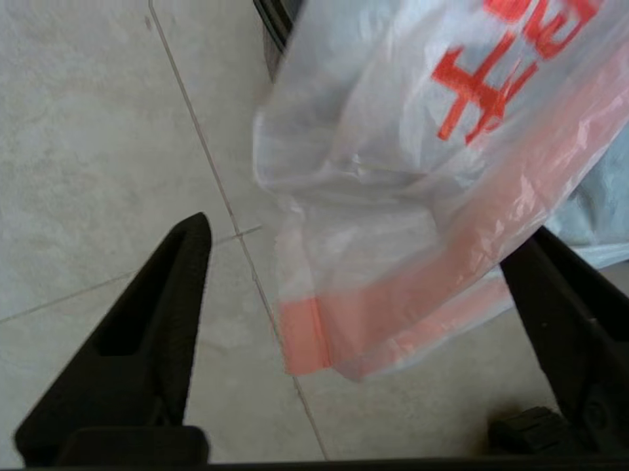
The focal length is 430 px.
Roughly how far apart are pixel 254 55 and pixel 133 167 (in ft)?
0.47

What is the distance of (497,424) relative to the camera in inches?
19.72

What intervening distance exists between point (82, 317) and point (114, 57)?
235 mm

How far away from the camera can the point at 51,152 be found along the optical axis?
1.206ft

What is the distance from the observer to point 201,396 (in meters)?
0.43

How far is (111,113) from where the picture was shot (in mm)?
367

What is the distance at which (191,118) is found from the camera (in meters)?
0.38

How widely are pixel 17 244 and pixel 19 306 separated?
0.06 m

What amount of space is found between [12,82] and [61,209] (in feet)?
0.36

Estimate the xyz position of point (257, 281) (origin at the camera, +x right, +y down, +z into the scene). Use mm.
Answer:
(-56, 44, 413)

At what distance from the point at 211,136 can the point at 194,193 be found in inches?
2.12

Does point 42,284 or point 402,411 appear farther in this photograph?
point 402,411

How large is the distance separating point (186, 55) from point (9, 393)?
357mm

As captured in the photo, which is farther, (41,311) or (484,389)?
(484,389)

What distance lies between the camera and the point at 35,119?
36.1cm

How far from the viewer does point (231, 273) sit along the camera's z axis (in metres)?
0.41

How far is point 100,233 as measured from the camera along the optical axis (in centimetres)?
38.6

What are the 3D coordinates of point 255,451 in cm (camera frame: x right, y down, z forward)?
(-6.3, 22.8, 44.9)

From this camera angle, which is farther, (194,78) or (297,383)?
(297,383)

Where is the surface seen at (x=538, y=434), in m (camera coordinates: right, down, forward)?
(0.237, 0.211, 0.448)

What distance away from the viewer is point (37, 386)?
16.05 inches
